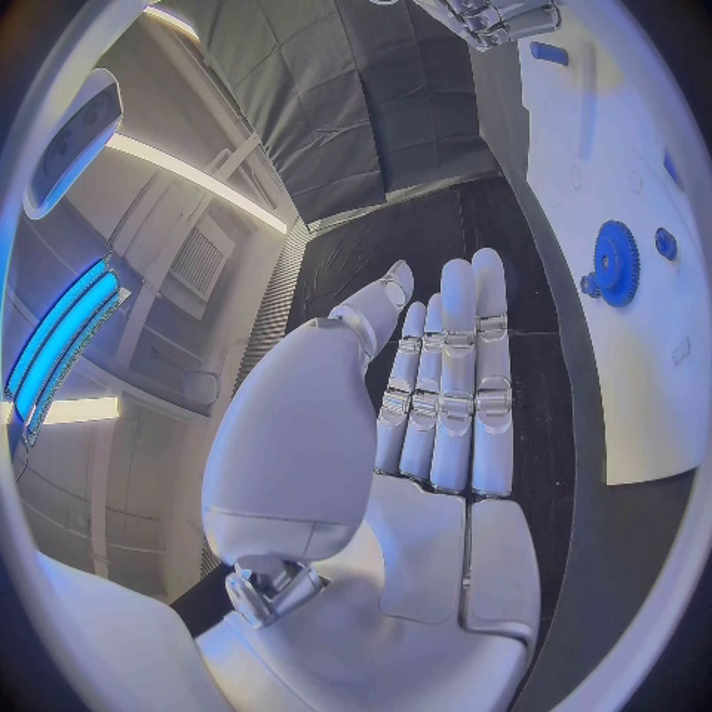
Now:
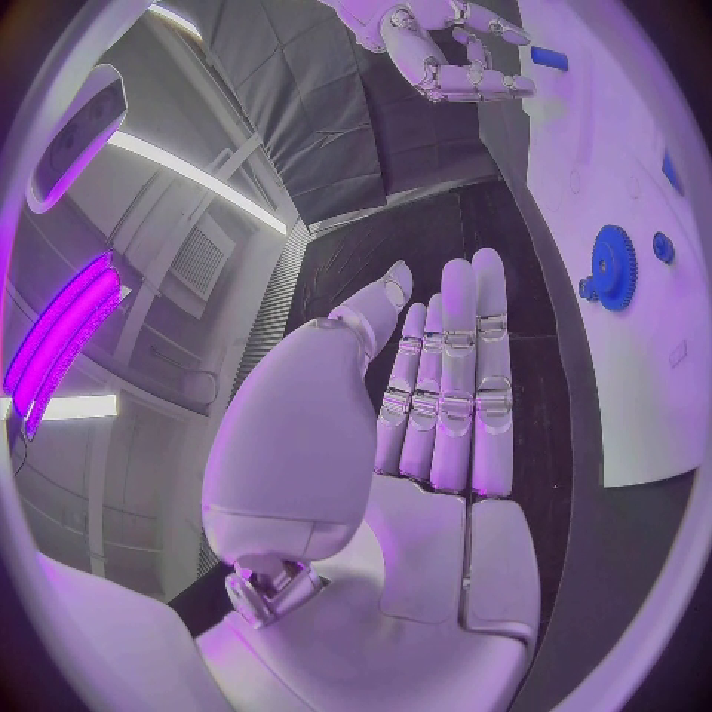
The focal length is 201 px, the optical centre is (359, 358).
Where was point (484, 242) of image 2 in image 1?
[484, 239]
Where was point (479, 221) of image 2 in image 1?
[479, 218]
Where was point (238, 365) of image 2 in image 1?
[239, 365]
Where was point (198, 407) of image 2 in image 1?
[199, 407]
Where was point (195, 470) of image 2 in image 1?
[196, 471]
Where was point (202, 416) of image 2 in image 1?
[203, 416]
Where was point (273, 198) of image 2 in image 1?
[272, 197]
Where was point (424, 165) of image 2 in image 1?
[424, 162]
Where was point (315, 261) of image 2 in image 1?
[314, 260]
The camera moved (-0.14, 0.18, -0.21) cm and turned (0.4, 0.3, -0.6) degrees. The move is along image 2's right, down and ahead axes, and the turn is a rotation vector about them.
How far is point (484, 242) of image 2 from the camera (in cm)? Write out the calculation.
Same point in image 1: (484, 239)
Lens distortion: too large to triangulate
Depth: about 71.4 cm
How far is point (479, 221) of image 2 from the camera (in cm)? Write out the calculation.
Same point in image 1: (479, 218)
Lens distortion: too large to triangulate
Depth: about 75.3 cm
